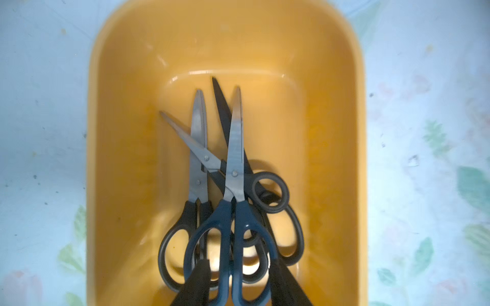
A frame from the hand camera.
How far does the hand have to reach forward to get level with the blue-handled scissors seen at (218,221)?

Around 2.6 centimetres forward.

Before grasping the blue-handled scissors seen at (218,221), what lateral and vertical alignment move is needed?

Needs 1.5 centimetres to the left and 0.1 centimetres up to point at the blue-handled scissors seen at (218,221).

